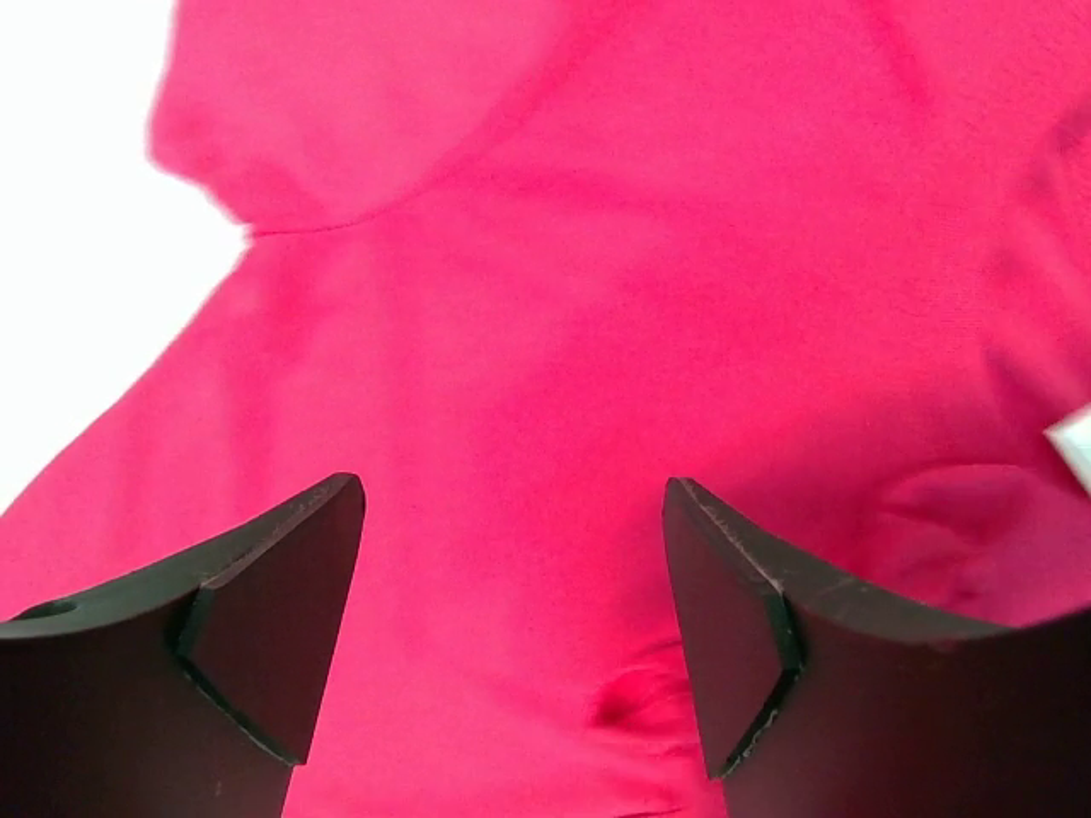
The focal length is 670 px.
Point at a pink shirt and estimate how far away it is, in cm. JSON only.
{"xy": [563, 273], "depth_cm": 21.4}
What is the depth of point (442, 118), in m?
0.219
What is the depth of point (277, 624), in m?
0.104
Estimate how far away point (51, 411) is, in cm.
31.4
